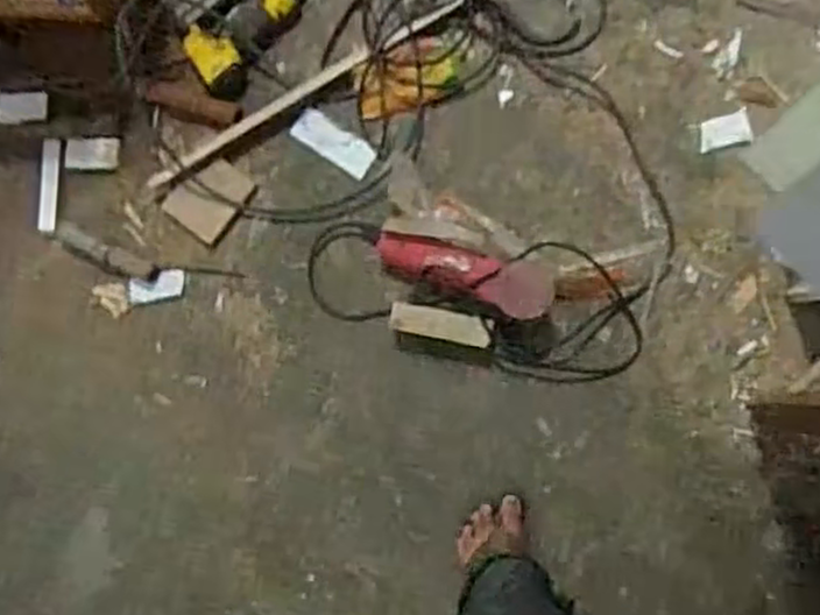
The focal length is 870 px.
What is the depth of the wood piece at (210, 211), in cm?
150.1
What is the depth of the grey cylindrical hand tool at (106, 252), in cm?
150.7
